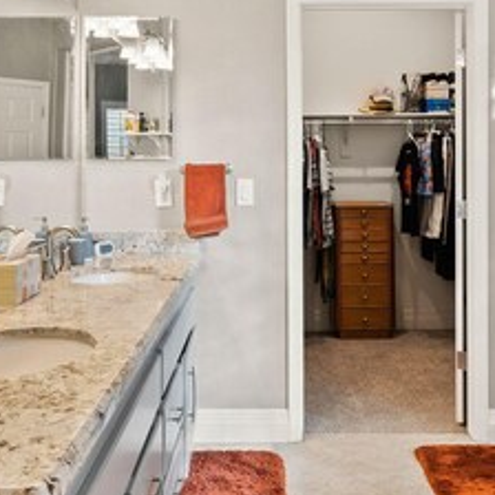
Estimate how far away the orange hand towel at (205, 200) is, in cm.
309.8
